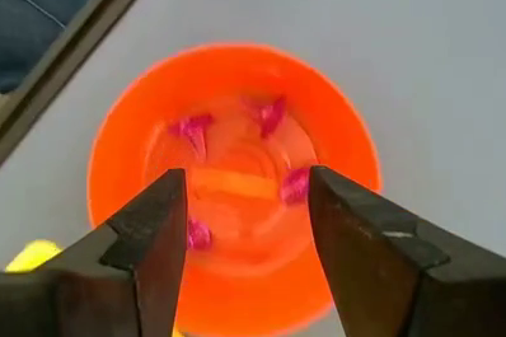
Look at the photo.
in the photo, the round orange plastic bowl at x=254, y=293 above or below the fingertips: below
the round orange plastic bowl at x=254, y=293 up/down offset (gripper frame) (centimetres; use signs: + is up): -7.9
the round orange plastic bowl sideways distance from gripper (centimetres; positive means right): 1.0
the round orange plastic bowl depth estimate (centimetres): 18.3
